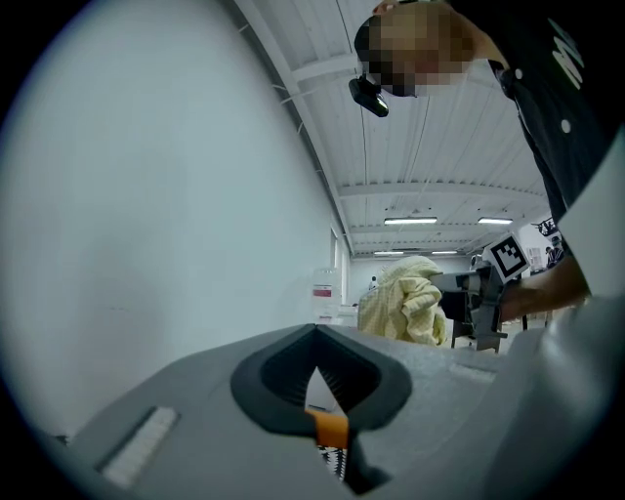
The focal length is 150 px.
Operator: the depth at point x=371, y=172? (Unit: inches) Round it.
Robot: 80 in
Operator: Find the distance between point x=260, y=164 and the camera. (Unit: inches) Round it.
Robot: 31 in
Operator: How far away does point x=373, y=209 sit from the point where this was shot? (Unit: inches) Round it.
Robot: 120 in
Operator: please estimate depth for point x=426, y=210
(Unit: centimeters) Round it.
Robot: 276 cm
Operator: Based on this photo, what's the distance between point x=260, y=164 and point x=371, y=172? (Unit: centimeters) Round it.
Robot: 187 cm
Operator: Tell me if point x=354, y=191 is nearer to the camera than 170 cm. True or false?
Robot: false
